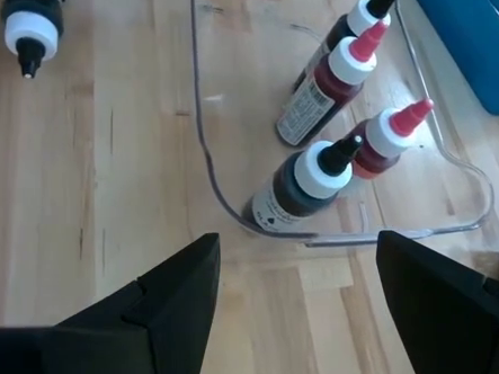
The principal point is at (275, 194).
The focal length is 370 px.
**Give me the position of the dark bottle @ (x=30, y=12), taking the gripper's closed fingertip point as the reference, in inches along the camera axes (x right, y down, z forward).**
[-6.4, -5.1, 4.6]

